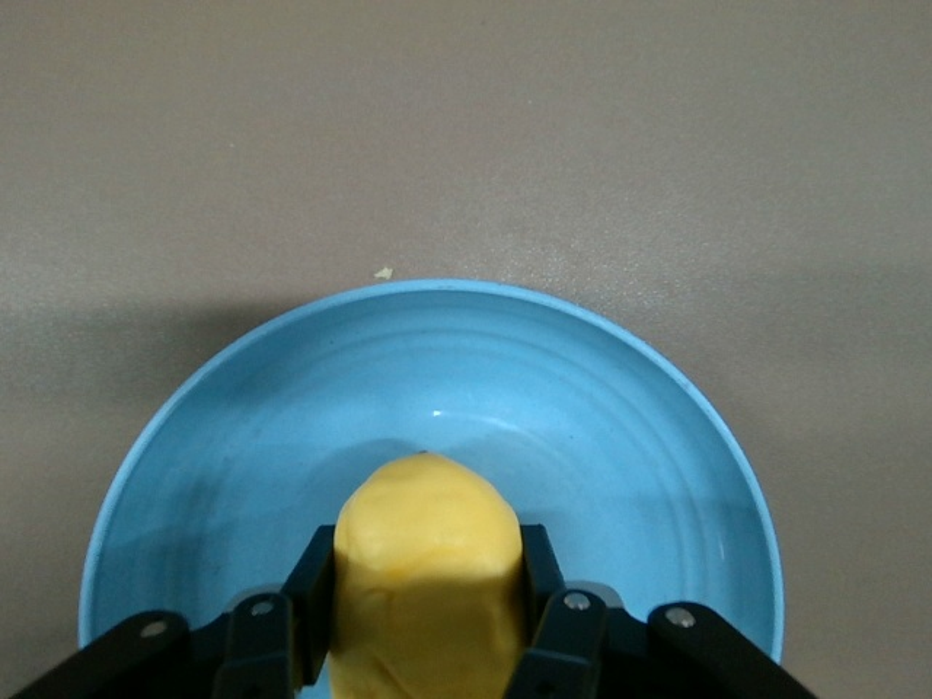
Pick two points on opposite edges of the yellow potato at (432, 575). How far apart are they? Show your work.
Real span ≈ 4.3 cm
Edge pixels: (337, 575), (520, 575)
Span in the image = 520 - 337 = 183 px
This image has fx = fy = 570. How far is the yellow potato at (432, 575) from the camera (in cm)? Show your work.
Distance from the camera = focal length · real span / span in the image = 570 · 4.3 / 183 = 13.4 cm
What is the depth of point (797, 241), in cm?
17.9
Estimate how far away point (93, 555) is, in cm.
15.0
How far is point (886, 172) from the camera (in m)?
0.178
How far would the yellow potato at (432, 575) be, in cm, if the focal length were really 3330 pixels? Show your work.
Distance from the camera = focal length · real span / span in the image = 3330 · 4.3 / 183 = 78.2 cm
